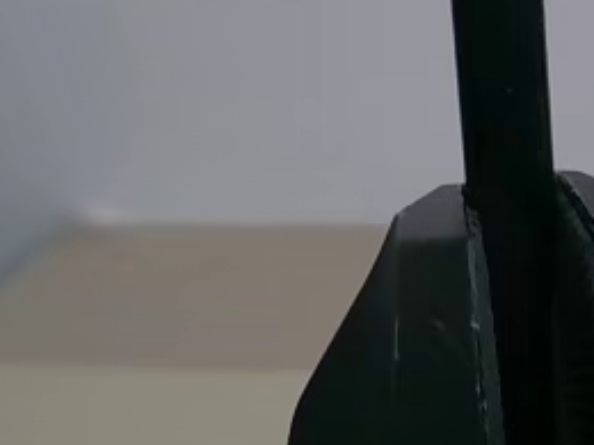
The camera sees the spot at pixel (x=547, y=90) at a depth of 9 cm.
Ranking the spot at pixel (x=469, y=49) and the spot at pixel (x=298, y=439) by depth, the farther comes out as the spot at pixel (x=469, y=49).
distance from the spot at pixel (x=364, y=338) to the spot at pixel (x=467, y=19) is roughly 4 cm
